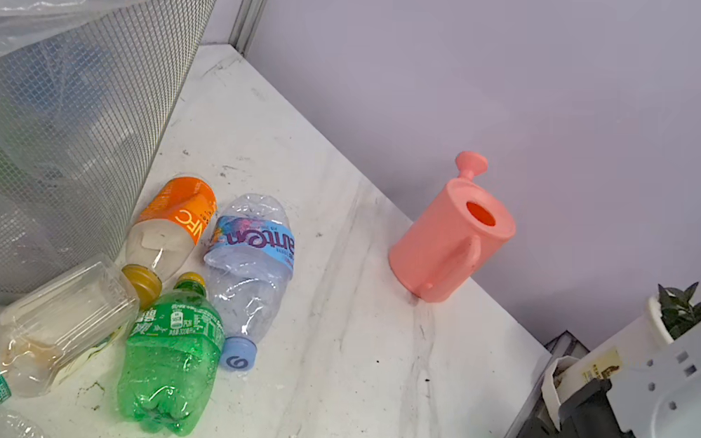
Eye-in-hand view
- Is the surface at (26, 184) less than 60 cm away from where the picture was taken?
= Yes
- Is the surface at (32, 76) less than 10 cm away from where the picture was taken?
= No
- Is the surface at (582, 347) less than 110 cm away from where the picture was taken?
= Yes
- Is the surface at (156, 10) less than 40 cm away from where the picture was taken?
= Yes
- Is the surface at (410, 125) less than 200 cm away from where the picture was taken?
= Yes
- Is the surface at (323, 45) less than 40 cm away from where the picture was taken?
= No
